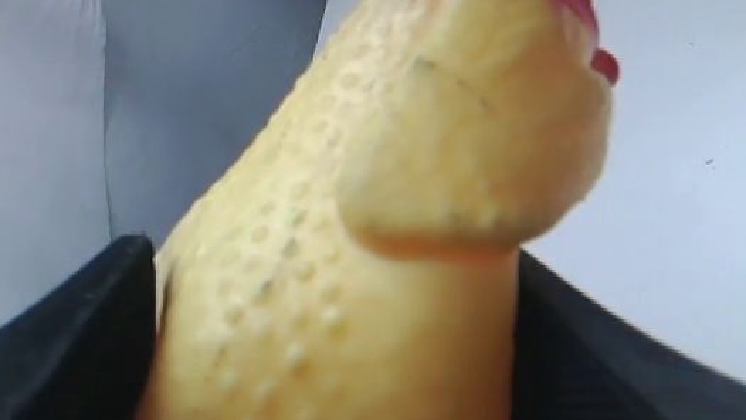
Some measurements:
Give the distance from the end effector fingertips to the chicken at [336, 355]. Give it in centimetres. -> 3.0
